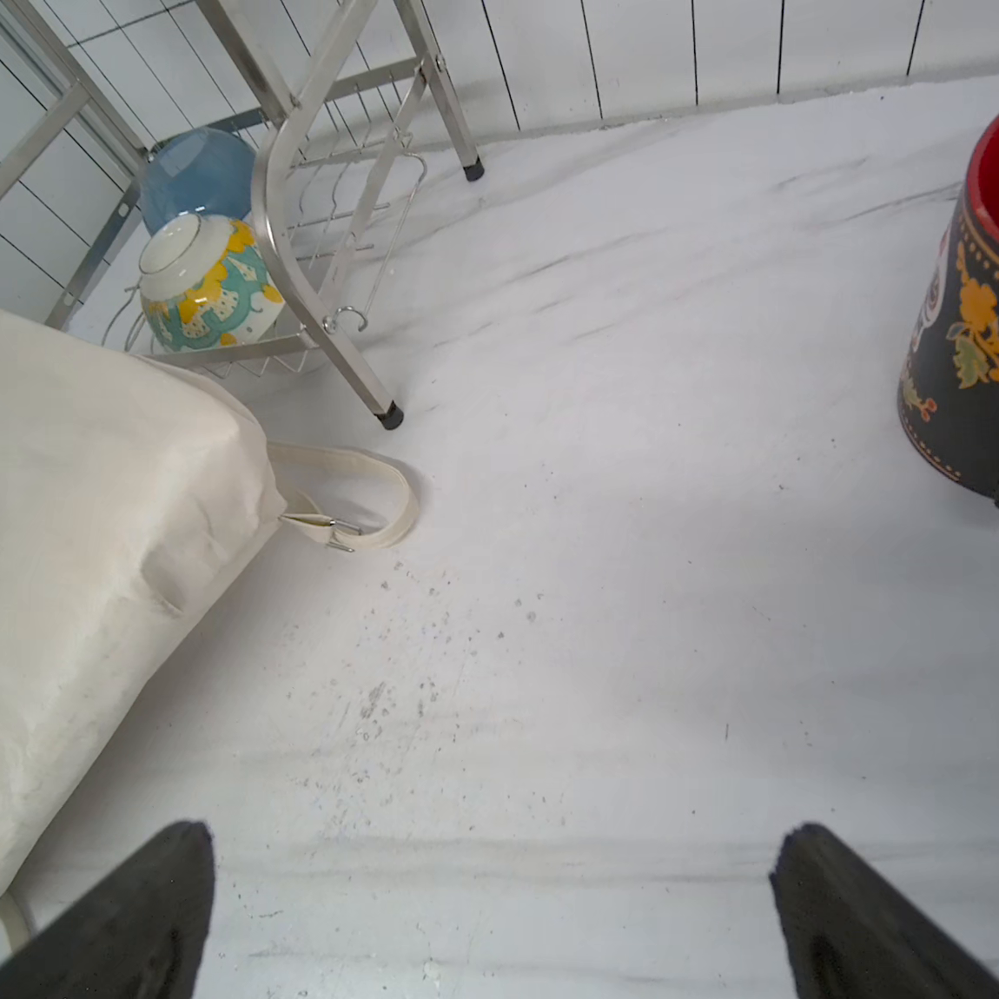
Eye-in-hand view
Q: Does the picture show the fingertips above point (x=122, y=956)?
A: Yes
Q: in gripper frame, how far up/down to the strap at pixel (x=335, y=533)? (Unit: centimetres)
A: Down by 8.0 centimetres
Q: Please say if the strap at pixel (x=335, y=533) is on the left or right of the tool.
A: Left
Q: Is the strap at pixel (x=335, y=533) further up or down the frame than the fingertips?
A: Up
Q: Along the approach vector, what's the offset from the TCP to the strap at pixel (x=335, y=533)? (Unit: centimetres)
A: About 25.8 centimetres
